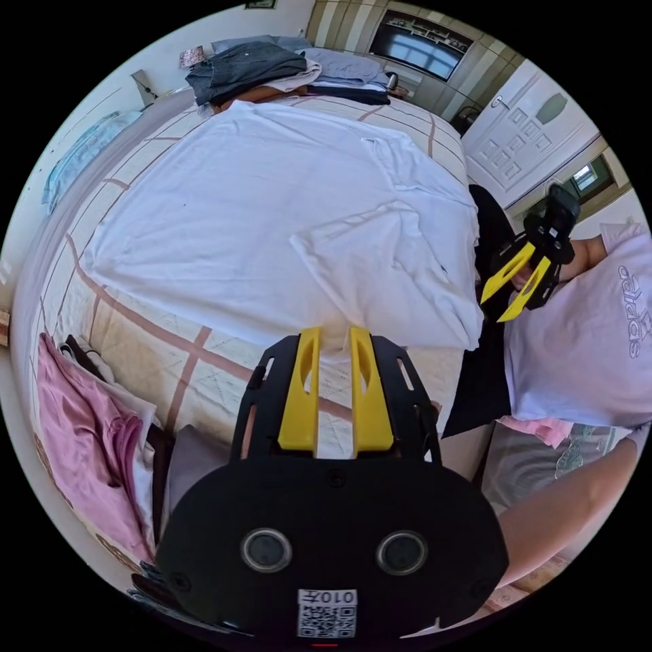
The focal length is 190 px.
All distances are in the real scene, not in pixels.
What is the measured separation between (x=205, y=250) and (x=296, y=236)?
0.12 metres

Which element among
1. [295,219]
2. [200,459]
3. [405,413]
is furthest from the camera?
[295,219]

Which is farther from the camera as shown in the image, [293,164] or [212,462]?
[293,164]

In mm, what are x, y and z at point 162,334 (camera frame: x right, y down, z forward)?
(-208, 1, 186)

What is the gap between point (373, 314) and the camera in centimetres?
22.2

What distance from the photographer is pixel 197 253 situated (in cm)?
20.5

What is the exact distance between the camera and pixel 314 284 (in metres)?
0.22

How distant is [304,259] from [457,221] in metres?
0.34

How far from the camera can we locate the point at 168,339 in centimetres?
18.7

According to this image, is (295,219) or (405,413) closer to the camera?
(405,413)

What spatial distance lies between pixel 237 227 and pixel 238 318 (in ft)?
0.42

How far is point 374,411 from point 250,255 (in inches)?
8.85

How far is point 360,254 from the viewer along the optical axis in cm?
23.1

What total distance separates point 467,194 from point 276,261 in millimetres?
509

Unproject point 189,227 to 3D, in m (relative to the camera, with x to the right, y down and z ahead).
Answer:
(-0.203, -0.155, 0.208)

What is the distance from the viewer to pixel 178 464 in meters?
0.14

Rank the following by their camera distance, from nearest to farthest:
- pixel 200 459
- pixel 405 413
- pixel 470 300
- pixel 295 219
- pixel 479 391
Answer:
pixel 405 413, pixel 200 459, pixel 295 219, pixel 470 300, pixel 479 391

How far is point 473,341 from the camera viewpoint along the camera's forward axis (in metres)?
0.27

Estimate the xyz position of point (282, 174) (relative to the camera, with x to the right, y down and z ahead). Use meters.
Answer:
(-0.075, -0.261, 0.245)

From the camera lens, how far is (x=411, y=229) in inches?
9.91

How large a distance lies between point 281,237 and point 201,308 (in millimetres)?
133

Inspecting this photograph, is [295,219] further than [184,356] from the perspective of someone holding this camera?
Yes

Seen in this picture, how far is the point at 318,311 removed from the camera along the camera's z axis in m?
0.21
